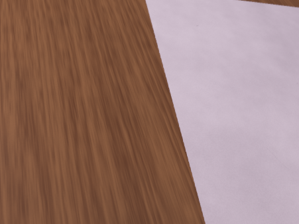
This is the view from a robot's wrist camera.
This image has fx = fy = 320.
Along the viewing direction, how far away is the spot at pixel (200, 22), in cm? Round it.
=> 31 cm
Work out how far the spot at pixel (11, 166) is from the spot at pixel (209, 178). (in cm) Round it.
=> 12 cm
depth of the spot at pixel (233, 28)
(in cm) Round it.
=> 32 cm
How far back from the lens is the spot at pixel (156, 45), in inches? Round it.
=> 11 in
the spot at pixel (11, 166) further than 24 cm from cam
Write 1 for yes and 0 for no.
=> 0
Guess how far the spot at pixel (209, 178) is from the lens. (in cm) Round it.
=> 21 cm
